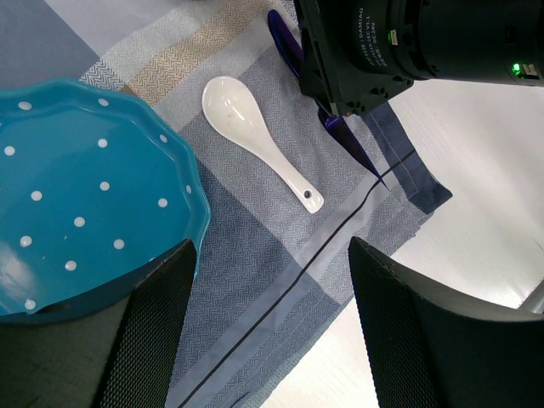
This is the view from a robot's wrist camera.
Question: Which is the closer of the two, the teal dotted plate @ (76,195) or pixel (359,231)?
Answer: teal dotted plate @ (76,195)

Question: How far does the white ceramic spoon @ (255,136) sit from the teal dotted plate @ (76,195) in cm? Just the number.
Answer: 14

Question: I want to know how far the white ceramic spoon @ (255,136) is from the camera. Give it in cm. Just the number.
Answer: 27

